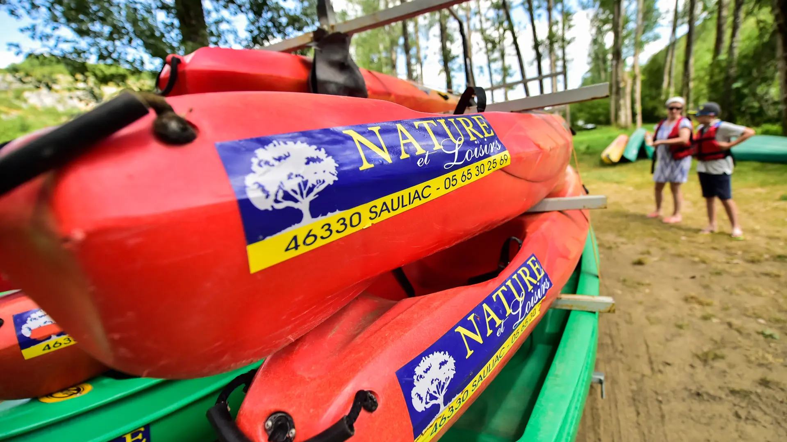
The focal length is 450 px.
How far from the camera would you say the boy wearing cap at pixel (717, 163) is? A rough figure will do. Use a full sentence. The distance between the lens and the boy wearing cap at pixel (717, 163) is 4.9 meters.
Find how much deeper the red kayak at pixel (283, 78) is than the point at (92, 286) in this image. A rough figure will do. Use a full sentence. Subtracting the depth of the point at (92, 286) from that of the red kayak at pixel (283, 78) gives 1.2 meters.
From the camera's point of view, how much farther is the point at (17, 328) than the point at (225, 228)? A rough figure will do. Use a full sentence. The camera's distance to the point at (17, 328) is greater than its distance to the point at (225, 228) by 1.0 meters.
